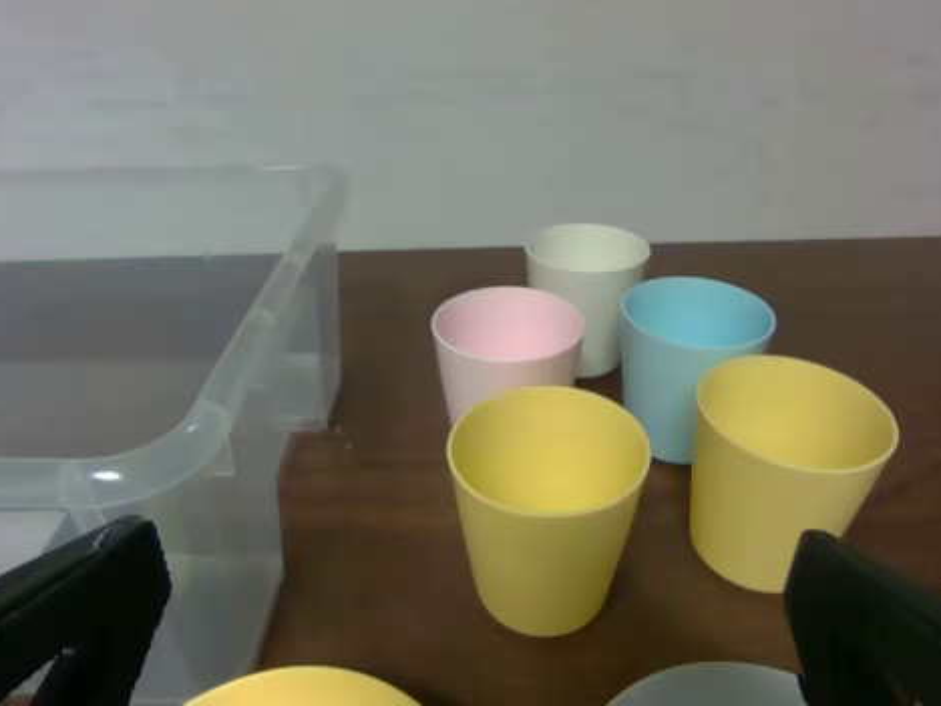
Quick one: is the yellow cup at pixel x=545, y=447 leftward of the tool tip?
No.
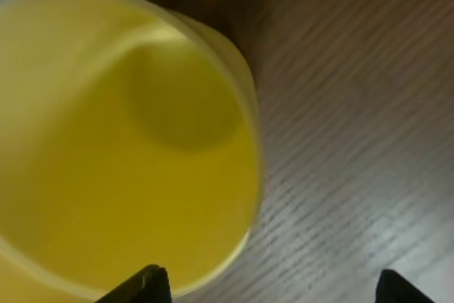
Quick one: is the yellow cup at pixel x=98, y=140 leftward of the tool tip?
Yes.
